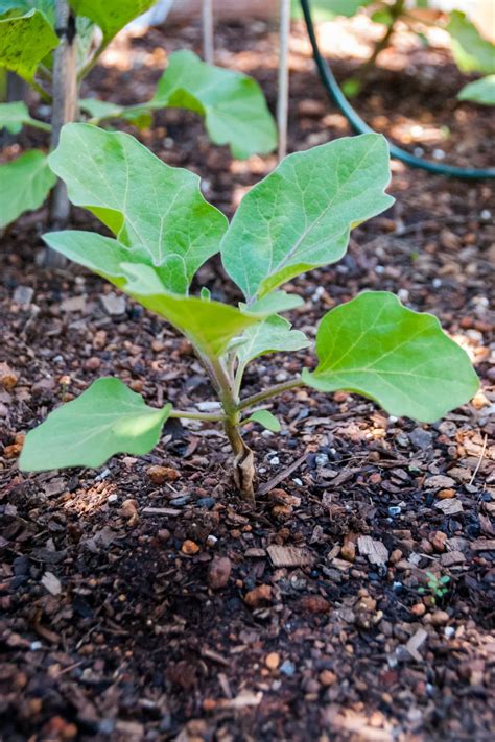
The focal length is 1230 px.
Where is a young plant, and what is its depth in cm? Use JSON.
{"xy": [258, 268], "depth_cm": 71.6}
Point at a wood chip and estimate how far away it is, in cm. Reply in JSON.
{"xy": [288, 556], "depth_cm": 72.1}
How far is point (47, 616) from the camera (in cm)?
68.2
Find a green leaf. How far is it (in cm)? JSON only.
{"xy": [391, 358], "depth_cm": 67.9}
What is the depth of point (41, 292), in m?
0.98
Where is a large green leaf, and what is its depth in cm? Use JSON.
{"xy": [154, 290], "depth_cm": 61.0}
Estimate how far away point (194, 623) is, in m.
0.68
